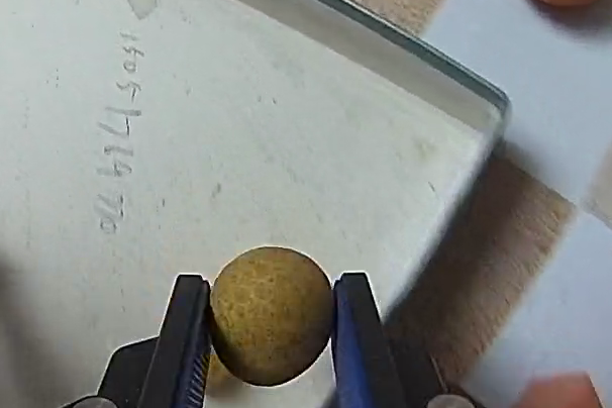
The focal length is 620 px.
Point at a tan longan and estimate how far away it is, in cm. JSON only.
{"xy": [269, 326], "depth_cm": 10.7}
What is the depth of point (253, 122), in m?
0.185
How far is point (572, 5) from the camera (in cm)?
17.2
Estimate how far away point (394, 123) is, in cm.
17.7
